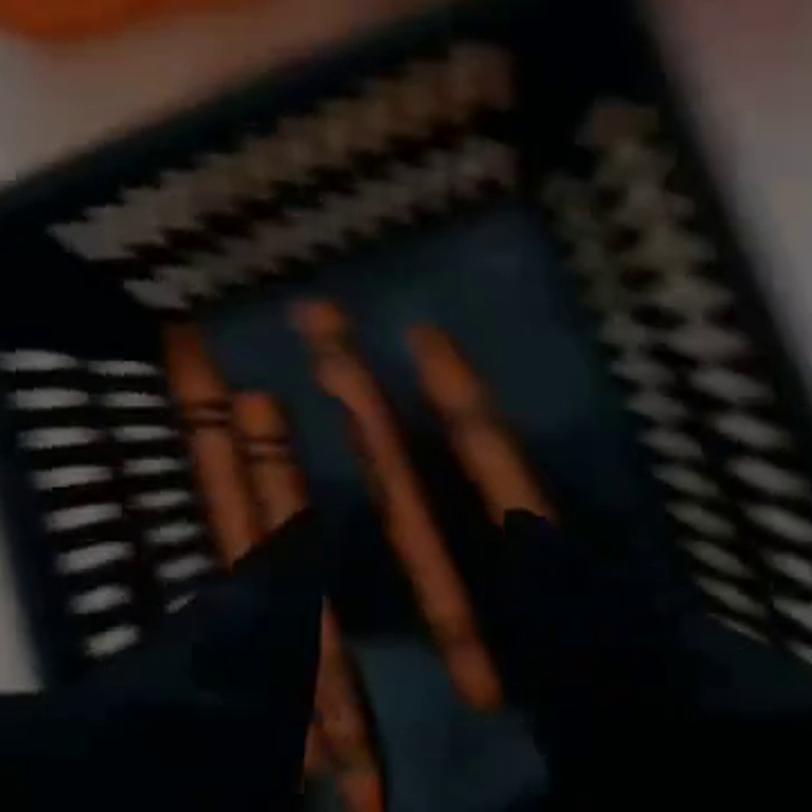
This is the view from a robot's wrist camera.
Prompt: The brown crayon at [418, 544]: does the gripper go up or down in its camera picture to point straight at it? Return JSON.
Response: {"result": "down"}

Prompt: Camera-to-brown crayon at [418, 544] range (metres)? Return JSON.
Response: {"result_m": 0.143}

